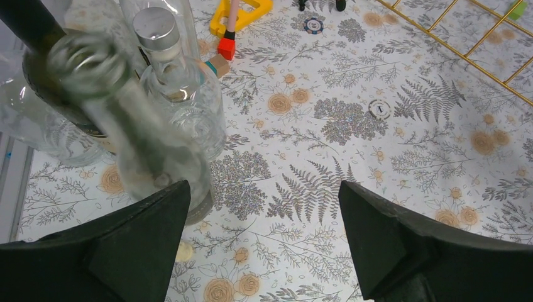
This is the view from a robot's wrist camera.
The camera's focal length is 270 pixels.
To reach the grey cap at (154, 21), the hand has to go left.
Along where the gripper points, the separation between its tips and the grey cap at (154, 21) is 135 mm.
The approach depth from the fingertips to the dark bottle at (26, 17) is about 102 mm.
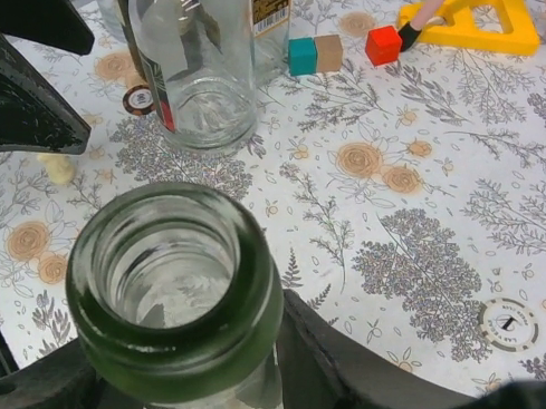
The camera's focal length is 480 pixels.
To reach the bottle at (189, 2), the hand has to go left.
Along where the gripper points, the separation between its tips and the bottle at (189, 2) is 259 mm.
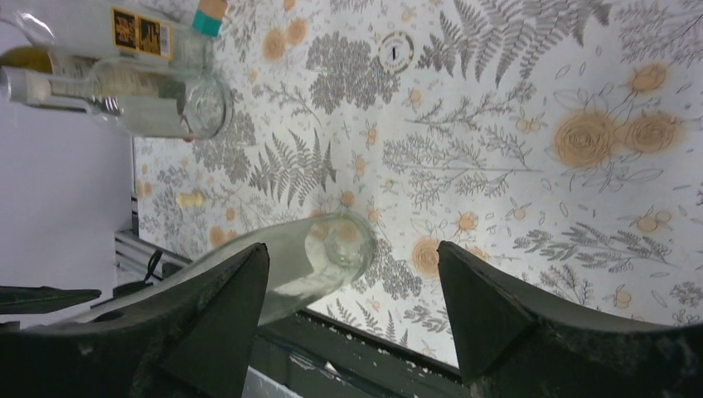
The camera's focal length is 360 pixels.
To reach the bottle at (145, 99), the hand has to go left.
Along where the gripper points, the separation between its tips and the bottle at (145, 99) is 288 mm.
